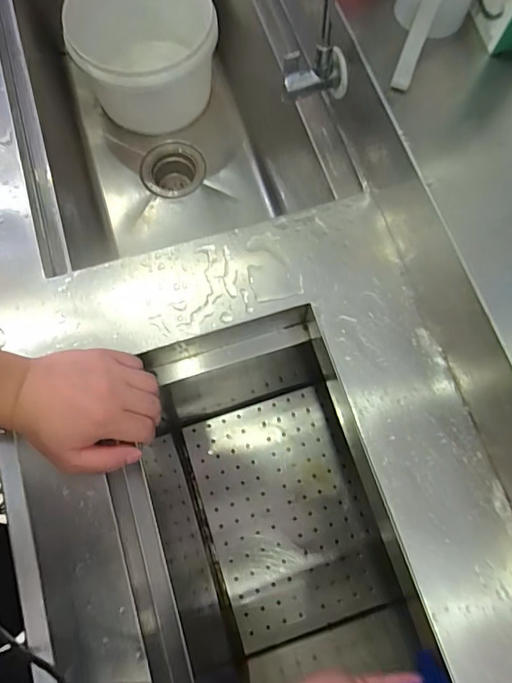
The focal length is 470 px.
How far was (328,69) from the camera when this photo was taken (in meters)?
0.453

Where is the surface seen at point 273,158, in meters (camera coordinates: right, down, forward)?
(0.030, -0.321, 0.820)

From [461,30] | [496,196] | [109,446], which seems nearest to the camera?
[109,446]

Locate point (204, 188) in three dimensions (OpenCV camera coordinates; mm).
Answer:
(-92, -271, 828)

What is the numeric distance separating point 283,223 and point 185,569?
0.570 meters

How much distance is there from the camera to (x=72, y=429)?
357 mm

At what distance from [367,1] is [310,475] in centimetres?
65.3

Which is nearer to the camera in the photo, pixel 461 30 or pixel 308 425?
pixel 461 30

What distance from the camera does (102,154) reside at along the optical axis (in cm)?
87.3

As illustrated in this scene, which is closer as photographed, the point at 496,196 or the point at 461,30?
the point at 461,30

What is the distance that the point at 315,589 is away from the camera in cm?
73.1

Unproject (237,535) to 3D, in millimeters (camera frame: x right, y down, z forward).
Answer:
(-29, 310, 750)

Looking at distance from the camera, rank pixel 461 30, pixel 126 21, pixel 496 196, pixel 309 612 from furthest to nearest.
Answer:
pixel 126 21 → pixel 309 612 → pixel 496 196 → pixel 461 30

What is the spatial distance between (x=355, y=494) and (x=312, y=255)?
0.468 metres

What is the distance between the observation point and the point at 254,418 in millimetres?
800

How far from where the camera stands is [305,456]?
0.791 metres

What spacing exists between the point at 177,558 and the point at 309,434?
291 millimetres

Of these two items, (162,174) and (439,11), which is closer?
(439,11)

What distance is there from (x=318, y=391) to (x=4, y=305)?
20.48 inches

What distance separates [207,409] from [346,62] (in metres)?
0.536

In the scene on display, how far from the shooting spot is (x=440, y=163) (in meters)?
0.506

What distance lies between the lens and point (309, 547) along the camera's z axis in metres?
0.747

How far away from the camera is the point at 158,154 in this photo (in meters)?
0.847
